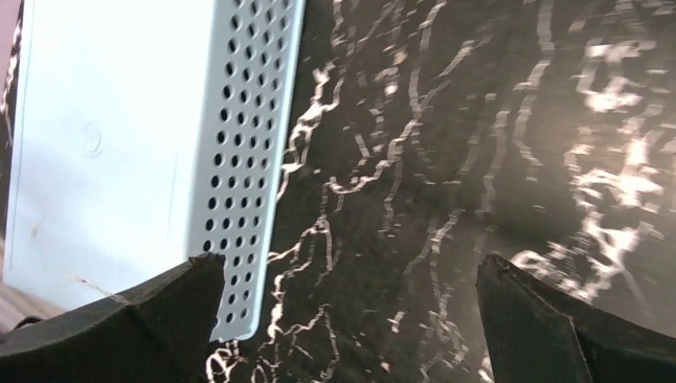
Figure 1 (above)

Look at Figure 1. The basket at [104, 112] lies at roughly 12.9 in from the camera.
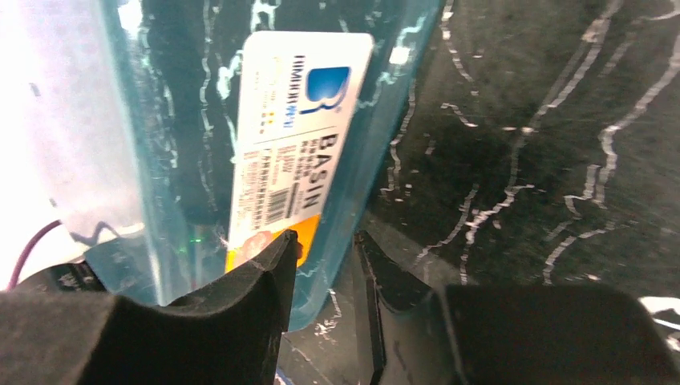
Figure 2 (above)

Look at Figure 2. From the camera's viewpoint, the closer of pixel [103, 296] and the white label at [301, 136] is pixel [103, 296].
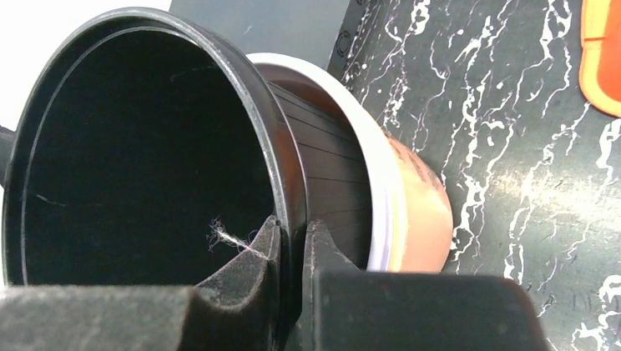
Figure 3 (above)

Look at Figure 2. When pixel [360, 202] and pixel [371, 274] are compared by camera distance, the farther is pixel [360, 202].
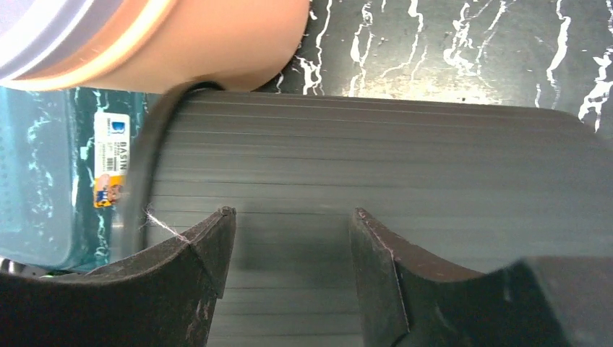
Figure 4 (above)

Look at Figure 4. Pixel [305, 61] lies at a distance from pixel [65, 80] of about 10.0 in.
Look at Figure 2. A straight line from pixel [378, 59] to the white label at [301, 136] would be 1.7 in long.
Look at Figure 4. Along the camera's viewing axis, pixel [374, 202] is 7.2 in out.
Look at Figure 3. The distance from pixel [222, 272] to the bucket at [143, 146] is 7.8 in.
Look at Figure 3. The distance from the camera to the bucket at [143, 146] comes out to 10.0 in.
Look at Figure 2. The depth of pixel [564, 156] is 4.1 in.
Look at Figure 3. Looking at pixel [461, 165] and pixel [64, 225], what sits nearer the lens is pixel [64, 225].
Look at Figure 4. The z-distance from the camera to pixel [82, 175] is 17.6 in.
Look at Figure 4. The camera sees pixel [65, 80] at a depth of 6.6 in.
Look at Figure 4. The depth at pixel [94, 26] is 5.3 in.
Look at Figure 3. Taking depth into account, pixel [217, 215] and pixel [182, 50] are 4.8 in apart.
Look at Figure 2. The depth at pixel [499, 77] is 4.2 in.
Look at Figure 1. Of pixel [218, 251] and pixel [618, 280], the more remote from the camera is pixel [218, 251].
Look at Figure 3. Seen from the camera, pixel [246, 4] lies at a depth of 24.8 in.
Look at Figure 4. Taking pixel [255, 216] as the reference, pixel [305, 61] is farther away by 7.6 in.
